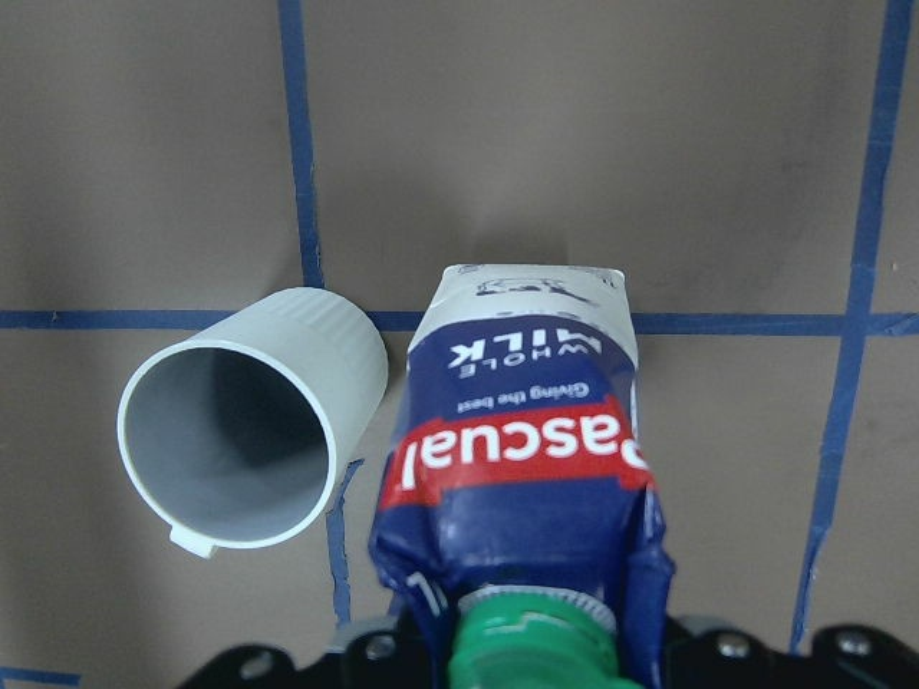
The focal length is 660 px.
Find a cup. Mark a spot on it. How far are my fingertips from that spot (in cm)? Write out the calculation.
Where the fingertips would meet: pixel (512, 589), depth ~ 16.0 cm
Cup: pixel (244, 419), depth ~ 31.4 cm
Forward = object depth - fingertip depth = 31.4 - 16.0 = 15.4 cm
Right of the fingertips ~ -11.6 cm
Down from the fingertips ~ -2.2 cm
Distance = sqrt(forward**2 + right**2 + down**2) = sqrt(15.4**2 + (-11.6)**2 + (-2.2)**2) = 19.4 cm
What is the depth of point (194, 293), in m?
0.324
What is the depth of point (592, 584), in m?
0.117
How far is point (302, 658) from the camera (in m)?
0.386
